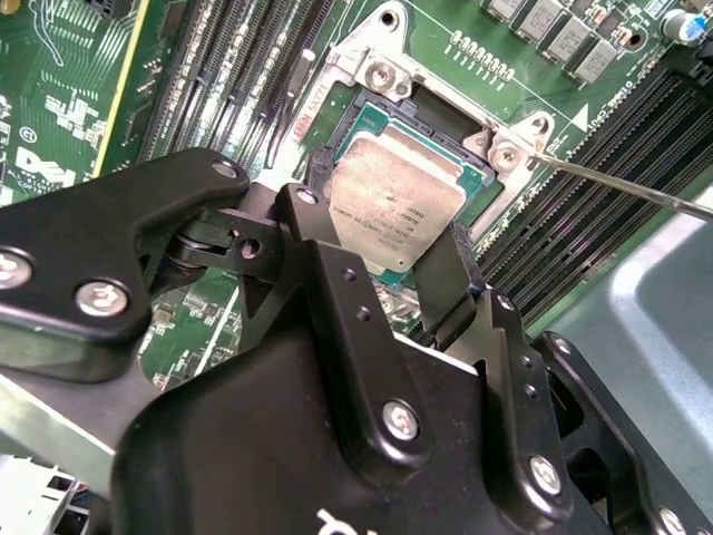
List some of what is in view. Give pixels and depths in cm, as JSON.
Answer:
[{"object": "cpu", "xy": [396, 201], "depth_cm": 14.1}, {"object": "thin locking lever", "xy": [624, 184], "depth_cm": 10.6}]

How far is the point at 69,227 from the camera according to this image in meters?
0.07

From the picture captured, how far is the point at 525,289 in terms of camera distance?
0.17 m

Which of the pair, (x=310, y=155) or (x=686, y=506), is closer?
(x=686, y=506)

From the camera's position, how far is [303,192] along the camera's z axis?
11.8 cm

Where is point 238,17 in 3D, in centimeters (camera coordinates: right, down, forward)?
(-3.1, -6.8, 11.9)

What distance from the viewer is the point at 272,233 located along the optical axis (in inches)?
4.36

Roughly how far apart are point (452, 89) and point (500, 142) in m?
0.02

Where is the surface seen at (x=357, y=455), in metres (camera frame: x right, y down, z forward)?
(0.000, 0.027, 0.062)

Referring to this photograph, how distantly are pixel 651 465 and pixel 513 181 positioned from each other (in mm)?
88

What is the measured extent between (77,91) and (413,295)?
0.430 ft

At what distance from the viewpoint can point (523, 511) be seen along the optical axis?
0.07 metres

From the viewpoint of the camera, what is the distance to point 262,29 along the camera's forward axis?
0.12m

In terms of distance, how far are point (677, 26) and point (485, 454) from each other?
12.2 centimetres

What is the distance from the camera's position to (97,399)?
62mm

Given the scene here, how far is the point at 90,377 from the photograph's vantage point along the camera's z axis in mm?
62

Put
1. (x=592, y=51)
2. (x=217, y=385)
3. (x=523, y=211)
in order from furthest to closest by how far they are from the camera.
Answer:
(x=523, y=211), (x=592, y=51), (x=217, y=385)

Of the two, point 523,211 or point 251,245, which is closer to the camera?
point 251,245
